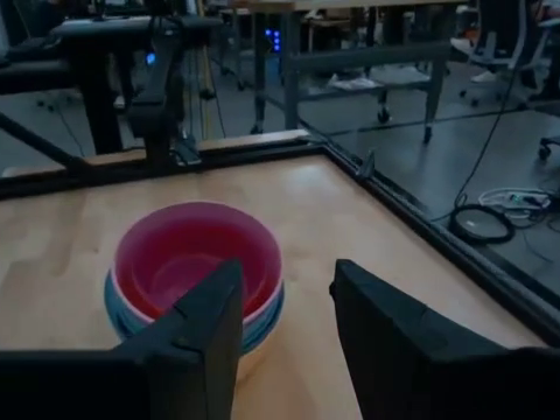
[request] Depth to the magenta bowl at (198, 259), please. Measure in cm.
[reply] ~41.2 cm
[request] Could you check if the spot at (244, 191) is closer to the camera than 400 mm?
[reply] No
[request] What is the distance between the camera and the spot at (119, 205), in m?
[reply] ~0.685 m
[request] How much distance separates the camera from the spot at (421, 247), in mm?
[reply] ~574 mm
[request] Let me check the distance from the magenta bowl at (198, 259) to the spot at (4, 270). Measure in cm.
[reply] ~33.2 cm
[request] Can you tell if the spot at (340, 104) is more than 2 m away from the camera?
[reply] Yes
